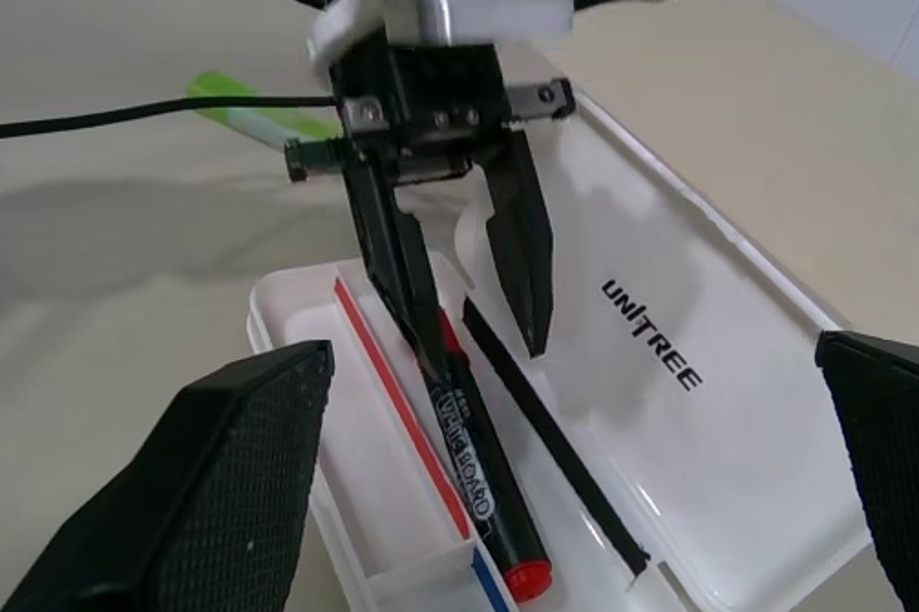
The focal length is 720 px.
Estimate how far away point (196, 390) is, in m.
0.075
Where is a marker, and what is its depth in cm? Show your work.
Position in the image: (477, 461)
Opposite edges: (448, 470), (502, 449)
Size in the image = sqrt((502 - 448)**2 + (470 - 449)**2) = 58 px
Actual size ~ 2.0 cm
Distance = focal length * actual size / size in the image = 720 * 2.0 / 58 = 24.8 cm
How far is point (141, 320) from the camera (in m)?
0.288
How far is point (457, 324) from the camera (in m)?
0.308
